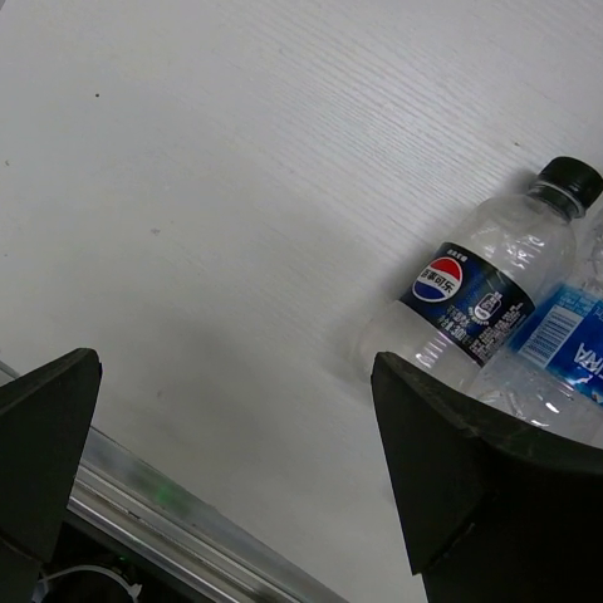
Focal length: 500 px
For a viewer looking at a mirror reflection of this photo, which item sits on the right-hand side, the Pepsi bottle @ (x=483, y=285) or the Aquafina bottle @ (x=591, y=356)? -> The Pepsi bottle.
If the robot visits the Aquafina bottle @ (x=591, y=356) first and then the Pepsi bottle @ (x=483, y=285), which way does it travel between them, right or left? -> Left.
